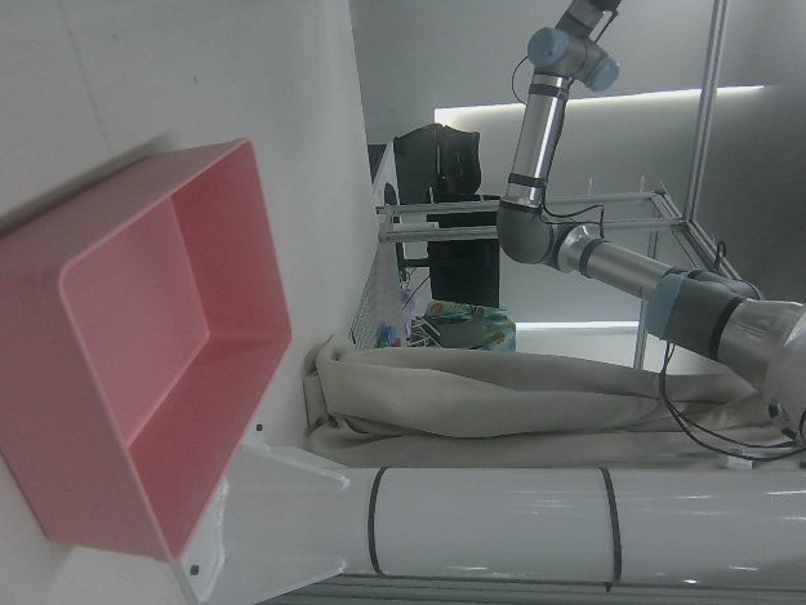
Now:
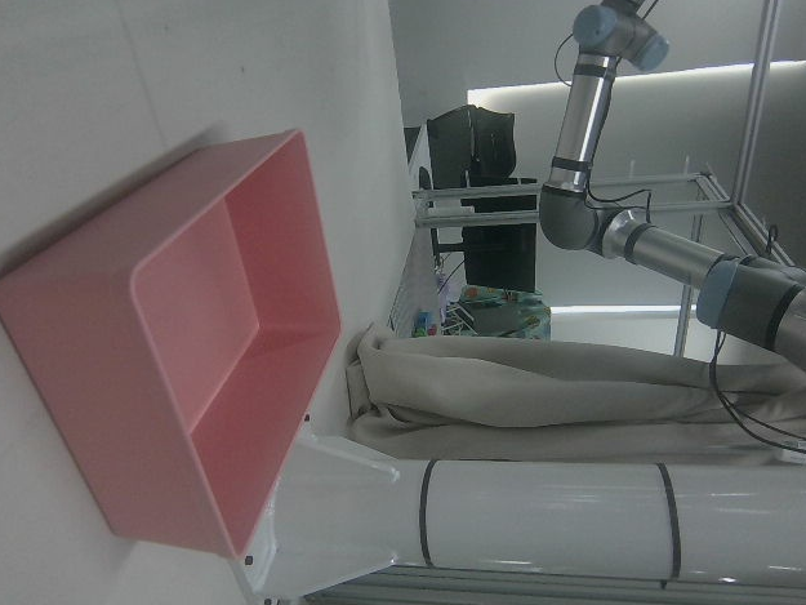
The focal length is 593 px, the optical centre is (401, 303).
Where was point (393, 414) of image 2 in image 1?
[351, 425]
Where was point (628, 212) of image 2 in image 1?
[582, 227]
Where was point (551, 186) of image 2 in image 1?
[508, 201]
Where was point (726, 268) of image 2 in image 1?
[673, 281]
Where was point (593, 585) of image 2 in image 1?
[542, 590]
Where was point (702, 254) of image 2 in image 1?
[652, 268]
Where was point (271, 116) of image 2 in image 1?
[225, 127]
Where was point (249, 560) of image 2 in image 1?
[195, 570]
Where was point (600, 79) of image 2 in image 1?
[553, 98]
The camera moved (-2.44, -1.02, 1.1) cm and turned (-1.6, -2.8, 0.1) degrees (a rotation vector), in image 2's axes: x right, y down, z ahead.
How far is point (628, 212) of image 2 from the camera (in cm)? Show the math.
Match in image 1: (582, 227)
Lens distortion: small
Corrected for the turn = (582, 227) rotated by (1.6, 2.8, -0.1) degrees = (615, 208)
Parallax in x = 615 - 628 = -13 px
Pixels from centre = 615 - 401 = 214 px
Depth = (focal length * move right - pixels from centre * move ahead) / parallax = (593 * (-2.44) - 214 * 1.1) / (-13) = (-1446.92 - 235.4) / (-13) = -1682.32 / (-13) = 129.4 cm
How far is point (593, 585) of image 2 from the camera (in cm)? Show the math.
Match in image 1: (542, 590)
Lens distortion: small
Corrected for the turn = (542, 590) rotated by (1.6, 2.8, -0.1) degrees = (571, 573)
Parallax in x = 571 - 593 = -22 px
Pixels from centre = 571 - 401 = 170 px
Depth = (focal length * move right - pixels from centre * move ahead) / parallax = (593 * (-2.44) - 170 * 1.1) / (-22) = (-1446.92 - 187) / (-22) = -1633.92 / (-22) = 74.3 cm
